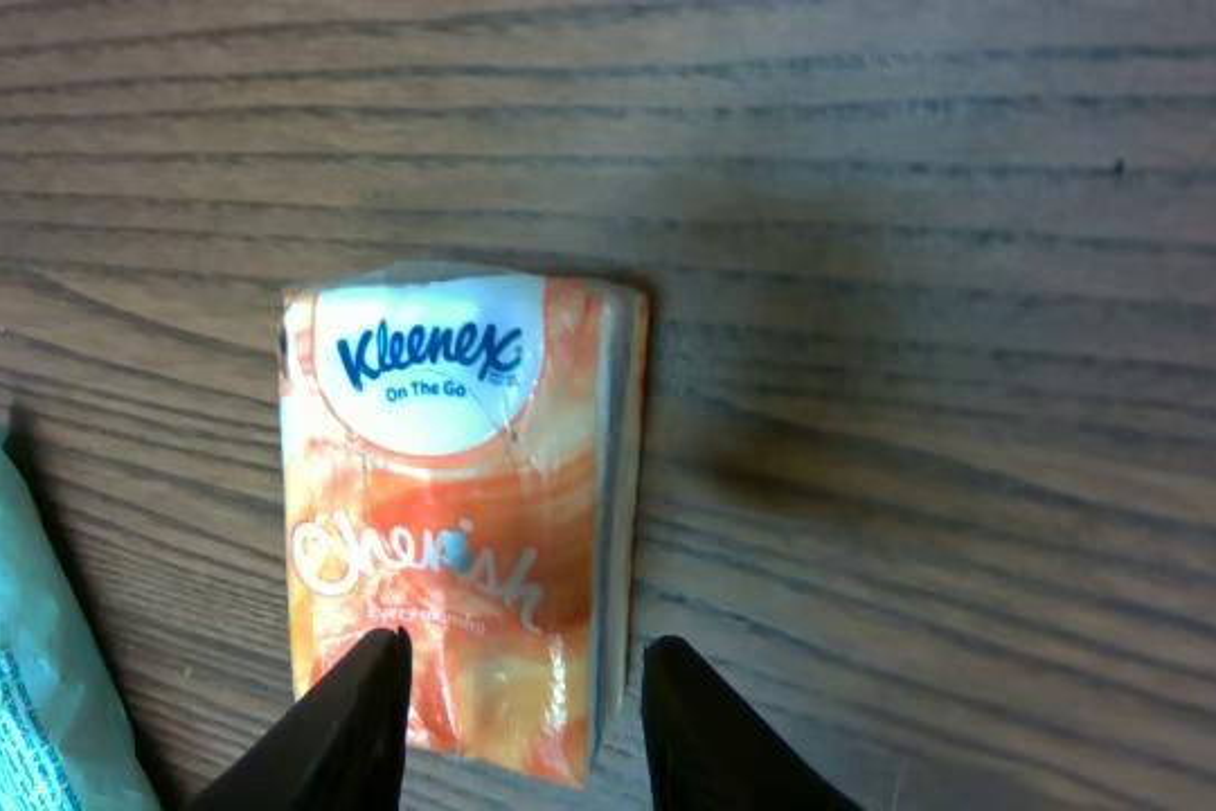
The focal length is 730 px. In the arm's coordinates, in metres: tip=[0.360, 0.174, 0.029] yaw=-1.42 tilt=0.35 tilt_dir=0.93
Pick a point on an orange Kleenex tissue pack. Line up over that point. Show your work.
Orange Kleenex tissue pack: at (460, 519)
Going straight down, the gripper lands at: (549, 634)
Gap right in the image ≈ -0.013 m
Gap up in the image ≈ 0.016 m
Image right, in the arm's axes = (cos(yaw), sin(yaw)) = (cos(-1.42), sin(-1.42)) = (0.150, -0.989)
Image up, in the arm's axes = (-sin(yaw), cos(yaw)) = (0.989, 0.150)
Move = gap right × image right + gap up × image up = -0.013 × (0.150, -0.989) + 0.016 × (0.989, 0.150) = (0.014, 0.015) m
Target = tip + move = (0.360, 0.174) + (0.014, 0.015) = (0.374, 0.189) m
Distance to move = √(0.014² + 0.015²) = 0.021 m
Lined up already (within 0.02 m)? 0.021 ≥ 0.02, so no
